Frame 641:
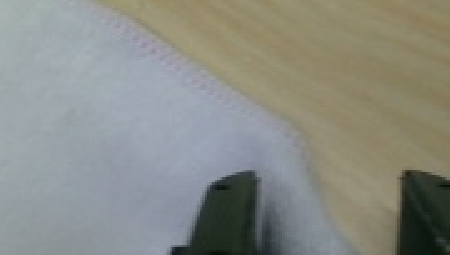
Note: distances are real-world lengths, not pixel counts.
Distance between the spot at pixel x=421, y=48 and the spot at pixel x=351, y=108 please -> 2.5 cm
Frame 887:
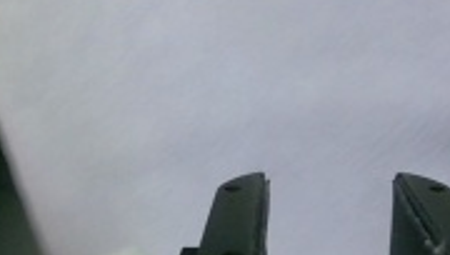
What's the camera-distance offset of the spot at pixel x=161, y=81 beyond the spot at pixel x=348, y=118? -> 4.6 cm
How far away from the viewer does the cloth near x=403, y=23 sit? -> 23.9 cm
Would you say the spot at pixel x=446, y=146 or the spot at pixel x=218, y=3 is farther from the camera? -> the spot at pixel x=218, y=3
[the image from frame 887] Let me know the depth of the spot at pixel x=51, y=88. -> 28.3 cm
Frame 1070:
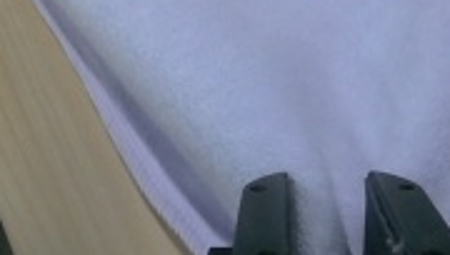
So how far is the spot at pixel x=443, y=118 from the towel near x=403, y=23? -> 4.2 cm
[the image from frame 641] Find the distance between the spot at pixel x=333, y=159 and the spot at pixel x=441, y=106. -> 2.9 cm
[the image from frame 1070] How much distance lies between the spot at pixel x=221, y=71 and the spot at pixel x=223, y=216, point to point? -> 5.0 cm
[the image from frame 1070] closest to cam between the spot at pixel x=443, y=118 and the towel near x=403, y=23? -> the spot at pixel x=443, y=118
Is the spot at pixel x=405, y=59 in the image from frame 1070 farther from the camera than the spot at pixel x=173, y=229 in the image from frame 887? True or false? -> false
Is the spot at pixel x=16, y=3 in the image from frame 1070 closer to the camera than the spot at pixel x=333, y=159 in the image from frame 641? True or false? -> false
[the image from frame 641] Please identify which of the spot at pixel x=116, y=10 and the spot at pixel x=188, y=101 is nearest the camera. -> the spot at pixel x=188, y=101
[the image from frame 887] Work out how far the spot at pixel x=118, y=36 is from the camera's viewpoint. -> 29.3 cm
